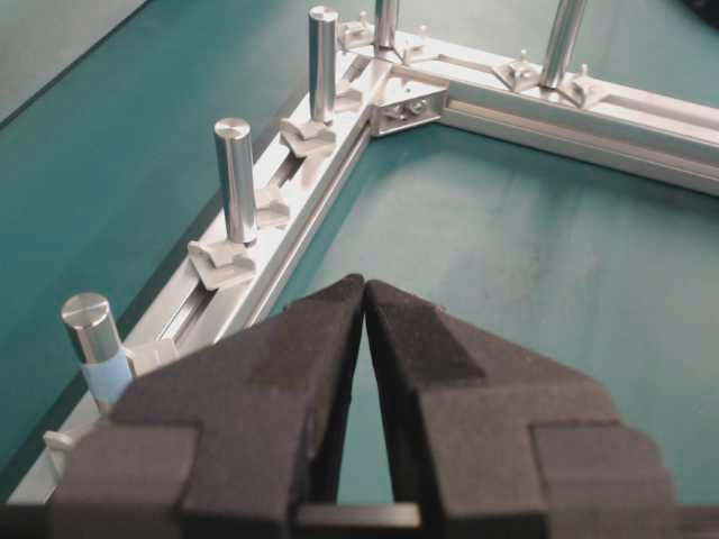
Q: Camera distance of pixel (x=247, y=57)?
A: 40.6 cm.
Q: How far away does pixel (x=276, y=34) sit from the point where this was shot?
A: Somewhere near 42.4 cm.
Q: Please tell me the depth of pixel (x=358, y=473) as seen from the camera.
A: 24.3 cm from the camera.
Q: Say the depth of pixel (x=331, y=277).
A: That's 30.0 cm.
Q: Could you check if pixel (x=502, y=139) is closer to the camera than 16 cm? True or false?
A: False.
